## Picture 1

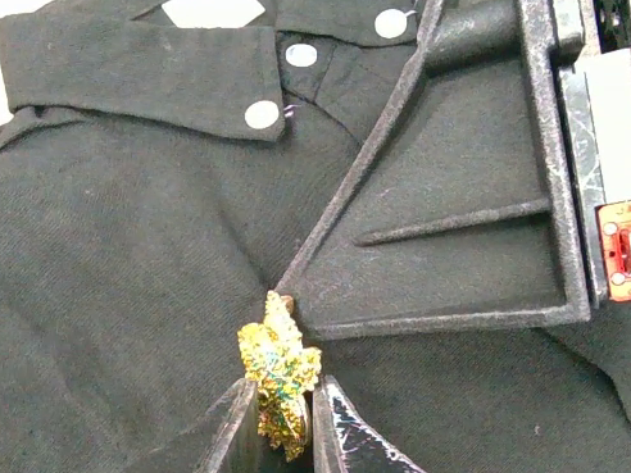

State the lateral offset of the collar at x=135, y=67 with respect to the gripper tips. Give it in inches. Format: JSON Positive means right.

{"right_in": -2.2}

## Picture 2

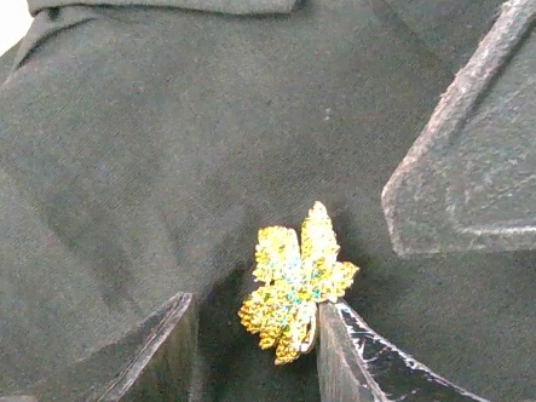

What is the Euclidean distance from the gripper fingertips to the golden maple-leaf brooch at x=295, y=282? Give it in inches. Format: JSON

{"value_in": 0.7}

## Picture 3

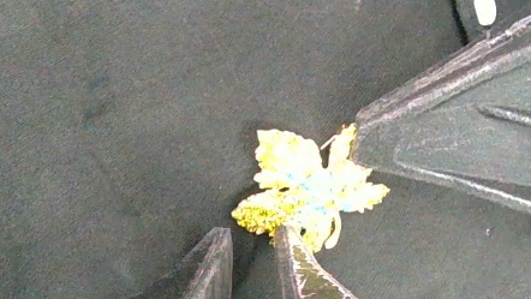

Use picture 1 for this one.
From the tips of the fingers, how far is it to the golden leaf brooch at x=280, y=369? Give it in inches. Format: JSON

{"value_in": 0.4}

